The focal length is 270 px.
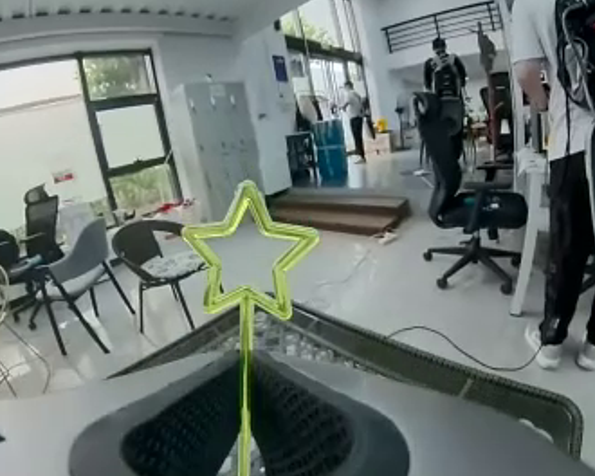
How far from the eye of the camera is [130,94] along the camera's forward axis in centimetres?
267.2

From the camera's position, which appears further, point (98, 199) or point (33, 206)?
point (98, 199)

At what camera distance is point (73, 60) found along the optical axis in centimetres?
207.7

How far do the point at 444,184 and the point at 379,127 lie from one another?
4400mm

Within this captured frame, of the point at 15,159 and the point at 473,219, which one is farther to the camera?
the point at 15,159

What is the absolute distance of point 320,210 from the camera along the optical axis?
3.114 metres

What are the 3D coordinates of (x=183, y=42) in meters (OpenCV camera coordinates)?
(-1.410, -2.549, 2.821)

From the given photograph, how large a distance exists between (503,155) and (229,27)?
391.3 centimetres

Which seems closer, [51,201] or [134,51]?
[51,201]

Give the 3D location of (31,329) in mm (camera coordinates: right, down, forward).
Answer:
(-2130, 799, 1548)

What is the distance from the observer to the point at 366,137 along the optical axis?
5.007 m

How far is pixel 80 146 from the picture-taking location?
2386mm

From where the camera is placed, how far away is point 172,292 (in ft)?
6.450

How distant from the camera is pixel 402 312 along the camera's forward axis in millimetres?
1499

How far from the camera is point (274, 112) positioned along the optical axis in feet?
12.573

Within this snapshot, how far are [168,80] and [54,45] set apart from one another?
4.561 feet

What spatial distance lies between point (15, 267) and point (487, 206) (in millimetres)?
3501
